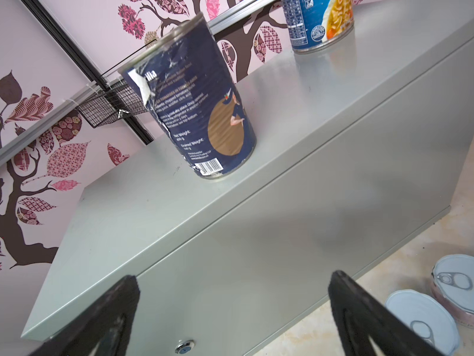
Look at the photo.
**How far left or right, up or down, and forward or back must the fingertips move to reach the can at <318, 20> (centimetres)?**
11.2cm to the right, 13.1cm up and 24.0cm forward.

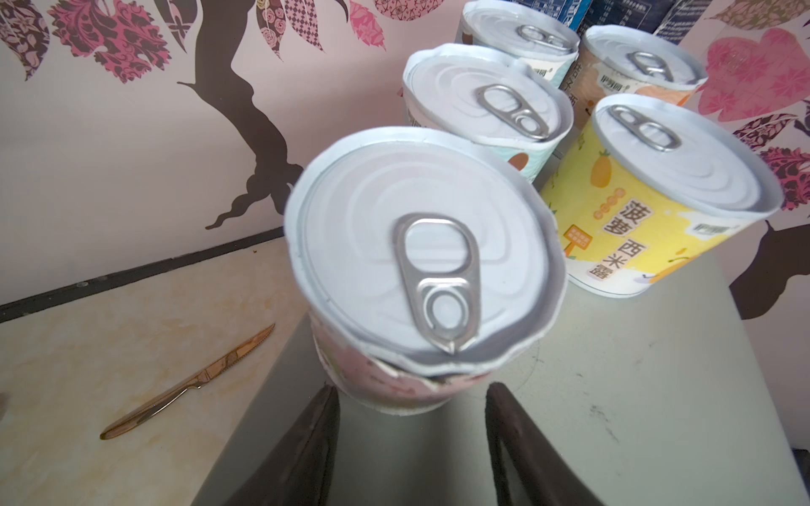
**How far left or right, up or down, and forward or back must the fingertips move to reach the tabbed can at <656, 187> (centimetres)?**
9.2cm to the right, 5.7cm up and 3.9cm forward.

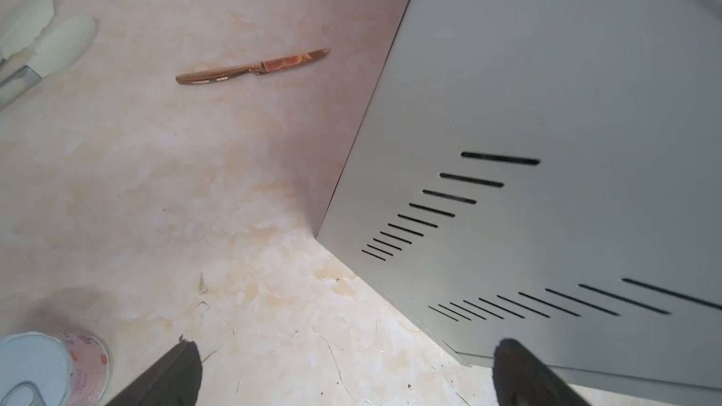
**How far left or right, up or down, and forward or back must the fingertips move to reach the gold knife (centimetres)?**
9.5cm to the left, 2.9cm up and 39.9cm forward.

